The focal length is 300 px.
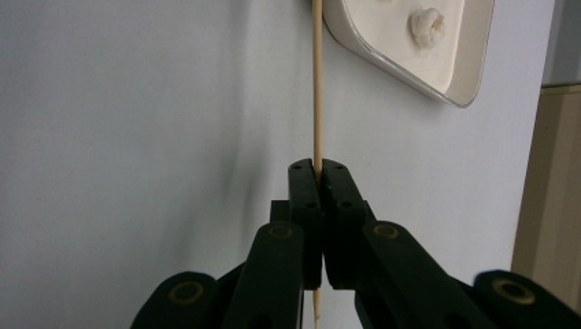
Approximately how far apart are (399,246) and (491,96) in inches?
10.82

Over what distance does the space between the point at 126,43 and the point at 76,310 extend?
80mm

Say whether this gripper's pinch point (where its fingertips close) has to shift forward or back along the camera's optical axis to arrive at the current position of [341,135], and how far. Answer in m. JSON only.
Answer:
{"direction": "forward", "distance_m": 0.039}

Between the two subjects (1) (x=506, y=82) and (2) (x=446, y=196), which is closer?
(2) (x=446, y=196)

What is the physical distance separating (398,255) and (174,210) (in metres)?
0.07

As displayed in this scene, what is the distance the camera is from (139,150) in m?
0.09

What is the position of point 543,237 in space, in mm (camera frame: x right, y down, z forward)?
(990, 288, 1155)

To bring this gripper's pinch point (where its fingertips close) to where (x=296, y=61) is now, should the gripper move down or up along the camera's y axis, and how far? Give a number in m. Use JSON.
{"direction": "up", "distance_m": 0.051}

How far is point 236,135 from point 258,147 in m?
0.01

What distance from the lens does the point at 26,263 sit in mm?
78

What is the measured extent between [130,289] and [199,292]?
5.7 cm

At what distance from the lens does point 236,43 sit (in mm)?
110

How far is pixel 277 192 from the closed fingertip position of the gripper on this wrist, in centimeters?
2.2

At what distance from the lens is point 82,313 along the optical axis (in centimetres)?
8.7

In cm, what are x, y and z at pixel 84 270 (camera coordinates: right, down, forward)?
(-6.0, 3.1, 8.7)

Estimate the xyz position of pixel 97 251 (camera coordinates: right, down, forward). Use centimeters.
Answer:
(-5.7, 2.6, 8.8)

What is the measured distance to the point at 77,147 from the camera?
0.08 metres

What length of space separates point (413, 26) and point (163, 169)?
0.516 ft

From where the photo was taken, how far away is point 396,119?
7.11 inches

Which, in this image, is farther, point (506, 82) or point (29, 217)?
point (506, 82)

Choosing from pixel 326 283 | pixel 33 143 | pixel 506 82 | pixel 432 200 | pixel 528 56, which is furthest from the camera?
pixel 528 56

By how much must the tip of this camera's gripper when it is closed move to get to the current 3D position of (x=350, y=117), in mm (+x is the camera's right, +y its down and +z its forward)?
(22, -31, 41)

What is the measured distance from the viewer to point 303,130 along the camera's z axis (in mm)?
135

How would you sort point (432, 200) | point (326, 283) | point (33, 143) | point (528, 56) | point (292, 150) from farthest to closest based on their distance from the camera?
1. point (528, 56)
2. point (432, 200)
3. point (326, 283)
4. point (292, 150)
5. point (33, 143)

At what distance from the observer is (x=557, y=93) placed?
116.3cm

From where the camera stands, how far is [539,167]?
118.5 centimetres

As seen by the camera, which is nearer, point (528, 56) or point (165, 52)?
point (165, 52)
